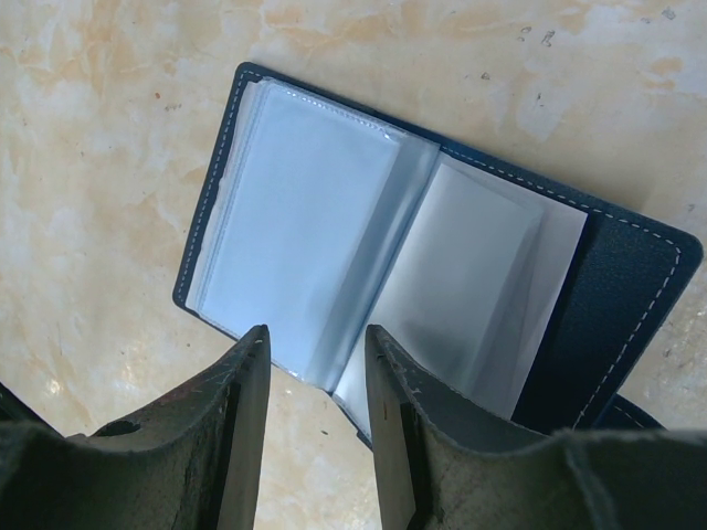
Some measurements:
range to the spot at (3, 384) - 0.285 meters.
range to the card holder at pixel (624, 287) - 0.132 meters.
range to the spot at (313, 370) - 0.176 meters.
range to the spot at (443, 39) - 0.150 meters.
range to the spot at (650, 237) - 0.130 meters.
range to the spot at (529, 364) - 0.142 meters.
